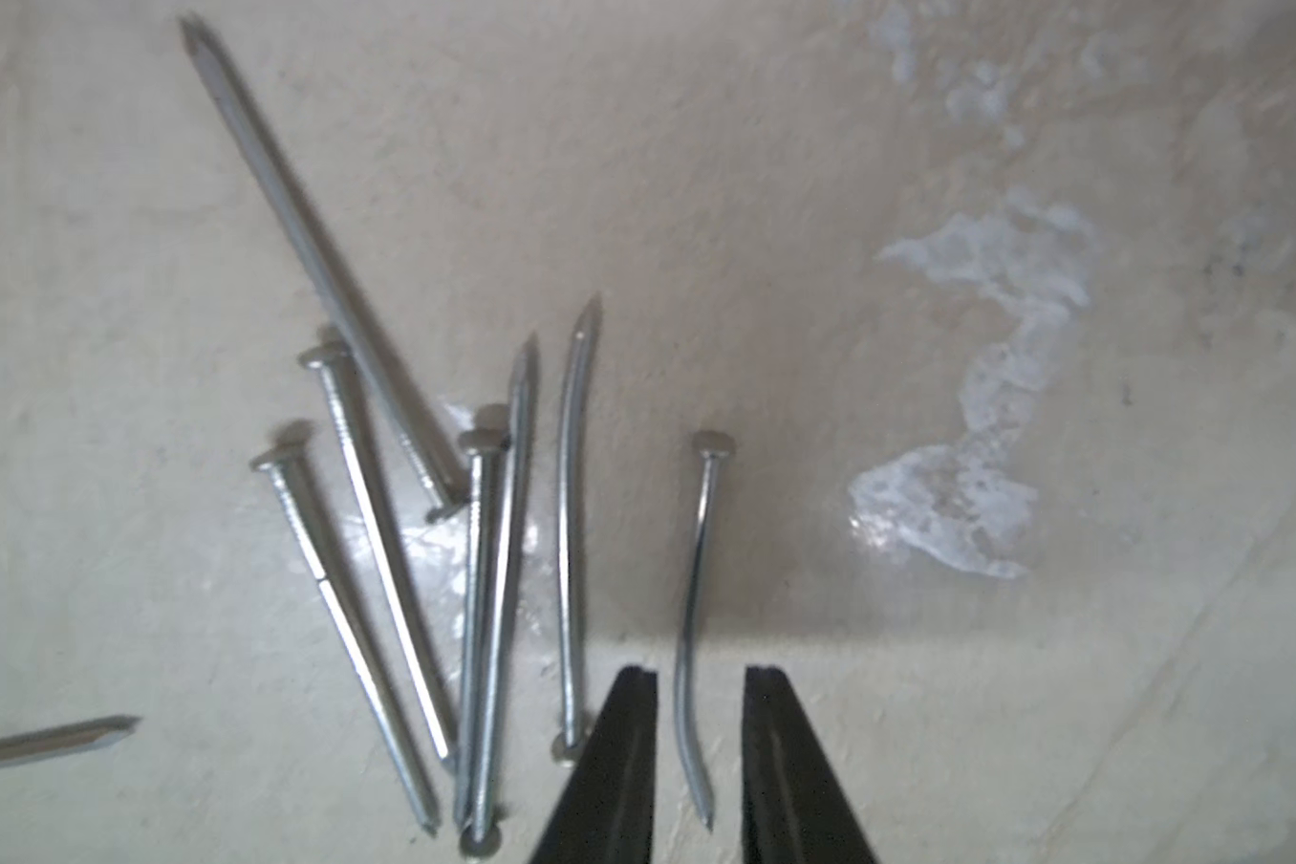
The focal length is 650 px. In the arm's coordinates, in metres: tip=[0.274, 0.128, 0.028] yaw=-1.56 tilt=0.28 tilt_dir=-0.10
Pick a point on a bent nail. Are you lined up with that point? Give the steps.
Bent nail: pixel (703, 551)
Going straight down, the gripper lands at: (699, 631)
Error right in the picture ≈ 0.000 m
Error up in the picture ≈ 0.015 m
Picture right, in the arm's axes = (cos(yaw), sin(yaw)) = (cos(-1.56), sin(-1.56)) = (0.011, -1.000)
Picture up, in the arm's axes = (-sin(yaw), cos(yaw)) = (1.000, 0.011)
Move = error right × picture right + error up × picture up = 0.000 × (0.011, -1.000) + 0.015 × (1.000, 0.011) = (0.015, 0.000) m
New position = tip + move = (0.274, 0.128) + (0.015, 0.000) = (0.289, 0.128) m
Length of the move = √(0.015² + 0.000²) = 0.015 m
Lined up (within 0.02 m)? 0.015 < 0.02, so yes
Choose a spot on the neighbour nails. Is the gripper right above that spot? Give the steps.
Neighbour nails: pixel (501, 603)
Going straight down, the gripper lands at: (699, 631)
Error right in the picture ≈ -0.034 m
Error up in the picture ≈ 0.006 m
Picture right, in the arm's axes = (cos(yaw), sin(yaw)) = (cos(-1.56), sin(-1.56)) = (0.011, -1.000)
Picture up, in the arm's axes = (-sin(yaw), cos(yaw)) = (1.000, 0.011)
Move = error right × picture right + error up × picture up = -0.034 × (0.011, -1.000) + 0.006 × (1.000, 0.011) = (0.006, 0.034) m
New position = tip + move = (0.274, 0.128) + (0.006, 0.034) = (0.280, 0.162) m
Length of the move = √(0.006² + 0.034²) = 0.035 m
Lined up (within 0.02 m)? 0.035 ≥ 0.02, so no
